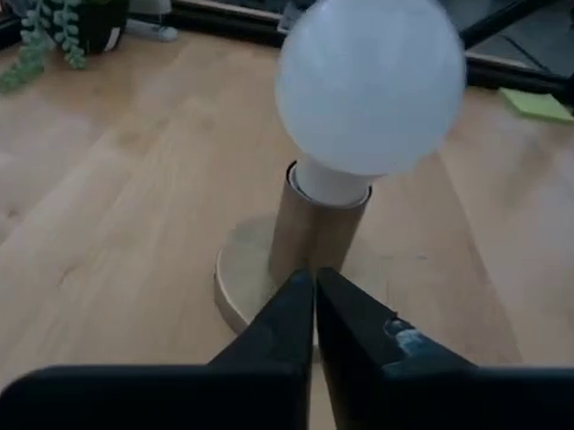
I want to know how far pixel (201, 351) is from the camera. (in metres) 0.182m
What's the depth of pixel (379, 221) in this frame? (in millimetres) 284mm
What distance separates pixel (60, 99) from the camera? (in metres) 0.336m
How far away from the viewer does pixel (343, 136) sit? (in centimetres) 12.5cm
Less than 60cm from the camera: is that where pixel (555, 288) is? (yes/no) yes
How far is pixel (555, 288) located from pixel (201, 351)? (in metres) 0.237m
